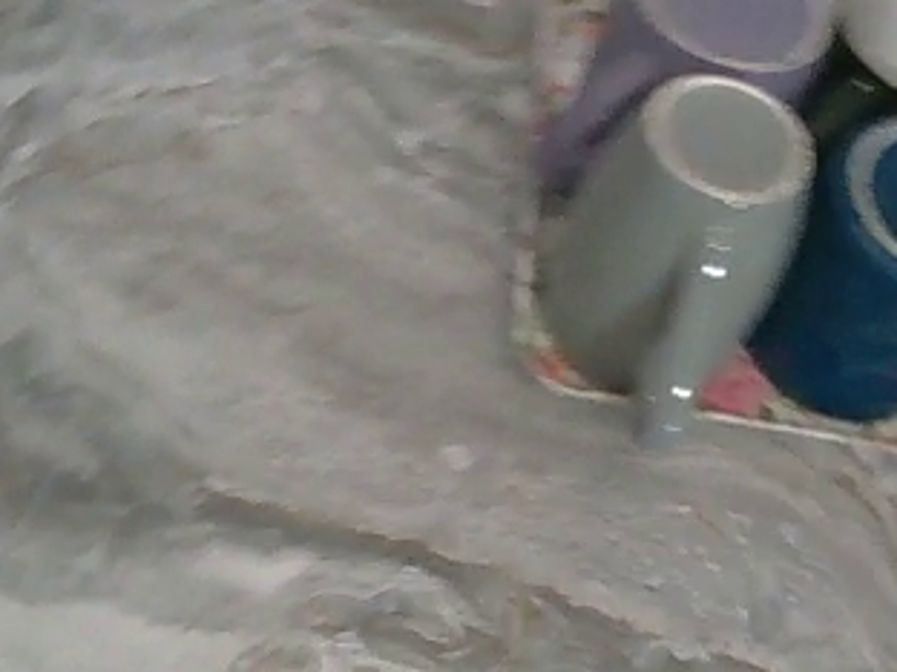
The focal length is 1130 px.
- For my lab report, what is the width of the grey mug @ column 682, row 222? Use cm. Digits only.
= 7.6
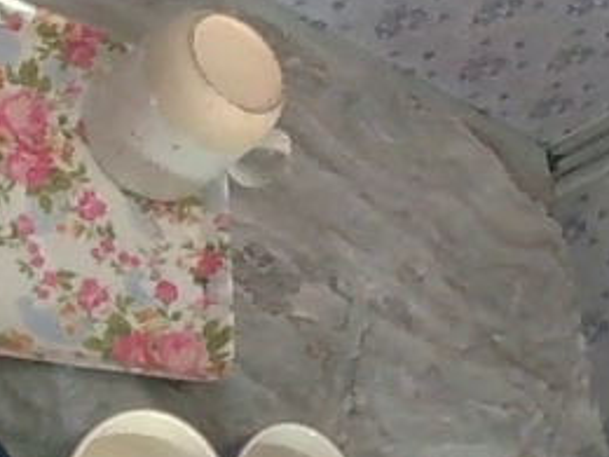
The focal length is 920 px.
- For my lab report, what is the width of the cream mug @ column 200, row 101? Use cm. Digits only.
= 12.2
